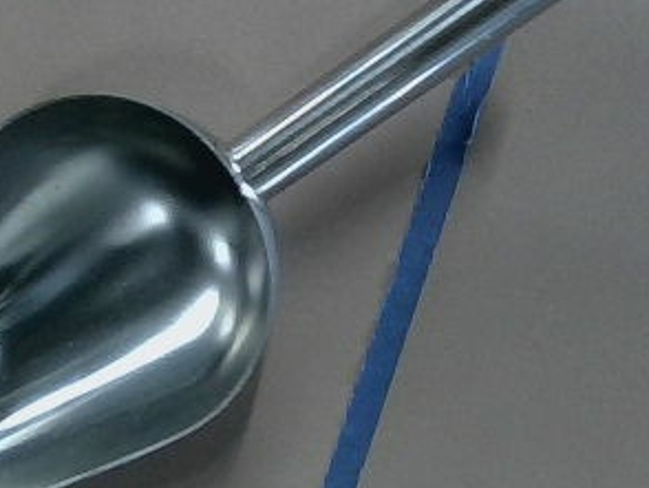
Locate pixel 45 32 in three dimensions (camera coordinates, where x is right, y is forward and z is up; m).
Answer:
(-0.086, 0.310, 0.065)

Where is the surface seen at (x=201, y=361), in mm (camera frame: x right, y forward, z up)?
(-35, 287, -33)

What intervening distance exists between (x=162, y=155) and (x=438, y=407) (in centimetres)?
11.1

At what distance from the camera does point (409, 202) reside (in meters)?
0.307

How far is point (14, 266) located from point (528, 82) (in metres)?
0.159

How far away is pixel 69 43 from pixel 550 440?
0.188 metres

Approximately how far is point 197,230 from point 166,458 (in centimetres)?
7.4

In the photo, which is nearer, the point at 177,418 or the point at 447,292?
the point at 177,418

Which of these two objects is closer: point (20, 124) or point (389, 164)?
point (20, 124)

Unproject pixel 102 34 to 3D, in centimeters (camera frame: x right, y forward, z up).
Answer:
(-6.8, 30.9, 6.4)

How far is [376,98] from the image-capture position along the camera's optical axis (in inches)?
10.32

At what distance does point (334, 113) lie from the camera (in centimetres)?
26.3

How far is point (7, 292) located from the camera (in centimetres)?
28.5

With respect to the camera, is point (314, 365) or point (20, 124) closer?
point (20, 124)

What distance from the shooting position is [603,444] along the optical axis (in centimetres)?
30.5

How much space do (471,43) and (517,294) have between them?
8.3 centimetres

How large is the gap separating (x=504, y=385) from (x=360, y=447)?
0.046 m

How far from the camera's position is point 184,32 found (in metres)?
0.308

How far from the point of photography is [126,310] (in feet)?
0.940

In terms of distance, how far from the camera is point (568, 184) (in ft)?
1.000

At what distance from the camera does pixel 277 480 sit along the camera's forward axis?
0.308m
